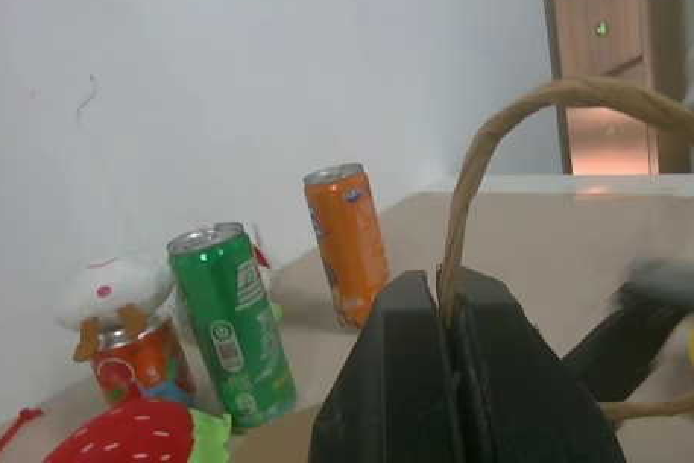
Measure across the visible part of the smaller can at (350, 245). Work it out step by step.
Real span ~ 5.2 cm
Edges: (321, 253), (380, 238)
Span in pixels = sqrt((380 - 321)**2 + (253 - 238)**2) = 61 px
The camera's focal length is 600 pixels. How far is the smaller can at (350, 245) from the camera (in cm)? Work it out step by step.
Distance from the camera = focal length * real span / span in pixels = 600 * 5.2 / 61 = 51.1 cm
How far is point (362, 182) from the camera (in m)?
0.514
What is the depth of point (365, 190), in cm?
51.4
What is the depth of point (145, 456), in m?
0.354
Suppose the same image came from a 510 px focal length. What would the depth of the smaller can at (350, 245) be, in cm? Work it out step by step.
Distance from the camera = focal length * real span / span in pixels = 510 * 5.2 / 61 = 43.5 cm
